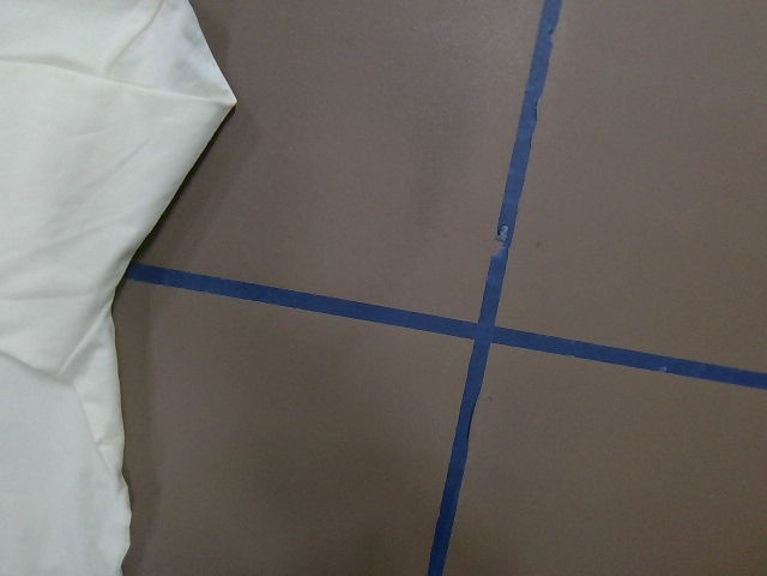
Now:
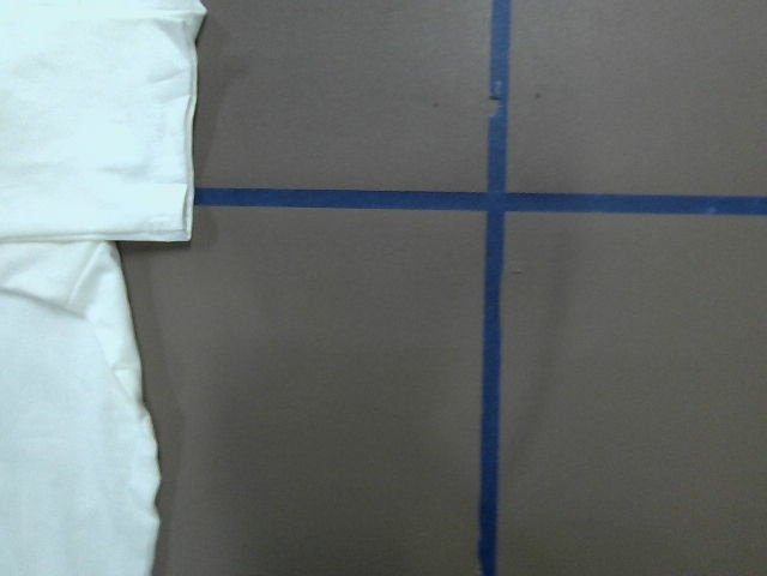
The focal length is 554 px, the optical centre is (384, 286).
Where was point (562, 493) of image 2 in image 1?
out of view
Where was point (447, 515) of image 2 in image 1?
out of view
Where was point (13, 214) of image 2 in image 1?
out of view
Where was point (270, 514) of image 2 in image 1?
out of view
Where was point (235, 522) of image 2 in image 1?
out of view
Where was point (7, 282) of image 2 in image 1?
out of view
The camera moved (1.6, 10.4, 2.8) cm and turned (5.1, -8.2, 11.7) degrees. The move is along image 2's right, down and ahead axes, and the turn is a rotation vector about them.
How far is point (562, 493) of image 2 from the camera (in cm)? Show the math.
In image 1: out of view, so can't triangulate
Depth ≈ 28.0 cm
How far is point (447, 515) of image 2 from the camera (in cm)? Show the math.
In image 1: out of view, so can't triangulate
Depth ≈ 28.5 cm
